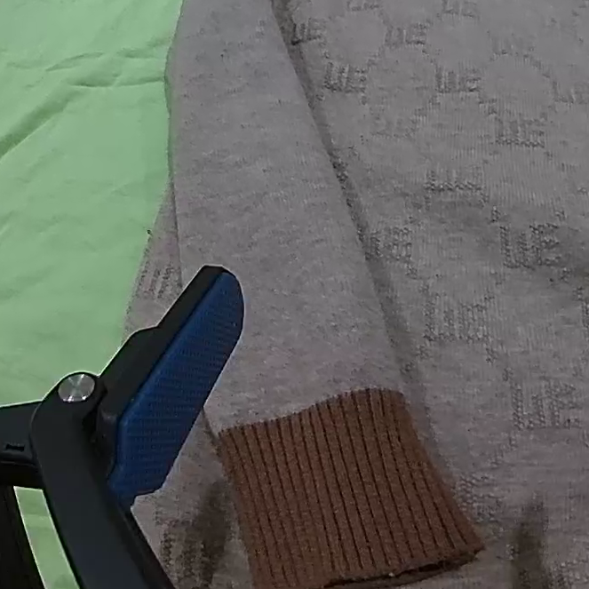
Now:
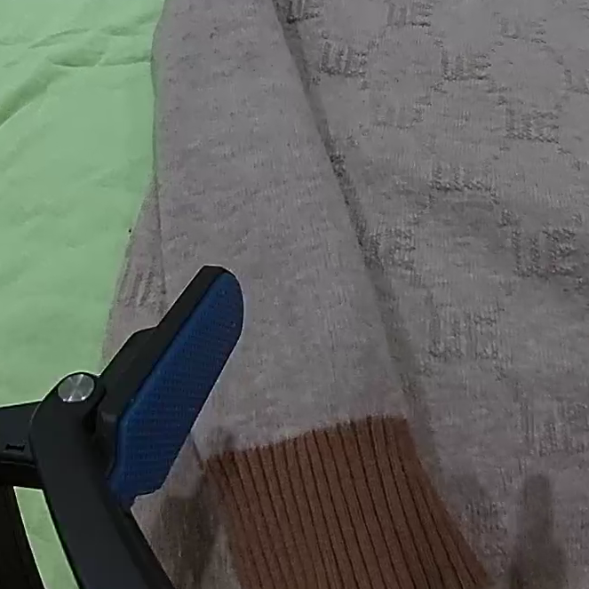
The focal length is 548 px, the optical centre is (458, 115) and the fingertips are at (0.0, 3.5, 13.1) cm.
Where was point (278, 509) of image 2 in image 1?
[284, 479]
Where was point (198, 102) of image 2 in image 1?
[211, 117]
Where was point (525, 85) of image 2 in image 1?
[514, 97]
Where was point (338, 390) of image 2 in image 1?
[341, 367]
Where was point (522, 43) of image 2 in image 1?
[512, 59]
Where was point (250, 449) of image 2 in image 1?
[259, 423]
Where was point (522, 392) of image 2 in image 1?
[512, 372]
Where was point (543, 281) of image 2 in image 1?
[530, 271]
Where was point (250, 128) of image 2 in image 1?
[259, 139]
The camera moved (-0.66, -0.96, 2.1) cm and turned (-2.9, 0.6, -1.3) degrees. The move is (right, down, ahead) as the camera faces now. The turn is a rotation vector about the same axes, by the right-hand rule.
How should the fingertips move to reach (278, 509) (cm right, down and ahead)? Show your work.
In image 1: (284, 479)
Lens distortion: too large to triangulate
Estimated depth ≈ 13.5 cm
Right of the camera ≈ -5.8 cm
Down from the camera ≈ 12.7 cm
Offset = (right, down, depth) − fingertips = (-5.8, 12.7, 13.5) − (0.0, 3.5, 13.1) = (-5.8, 9.2, 0.4) cm
Would the fingertips close on that exact spot? no
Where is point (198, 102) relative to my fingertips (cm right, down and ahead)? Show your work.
In image 1: (211, 117)
Lens distortion: too large to triangulate
Estimated depth ≈ 25.0 cm
Right of the camera ≈ -12.9 cm
Down from the camera ≈ -0.6 cm
Offset = (right, down, depth) − fingertips = (-12.9, -0.6, 25.0) − (0.0, 3.5, 13.1) = (-12.9, -4.1, 11.9) cm
Would the fingertips close on that exact spot? no
